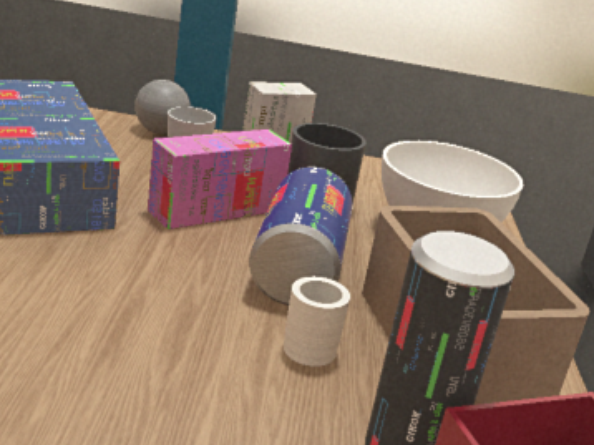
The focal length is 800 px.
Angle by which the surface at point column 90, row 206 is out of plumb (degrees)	0
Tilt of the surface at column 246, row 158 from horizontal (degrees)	89
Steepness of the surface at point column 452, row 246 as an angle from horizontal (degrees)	0
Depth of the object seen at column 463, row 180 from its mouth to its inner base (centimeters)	6
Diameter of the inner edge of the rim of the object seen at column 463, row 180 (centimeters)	12
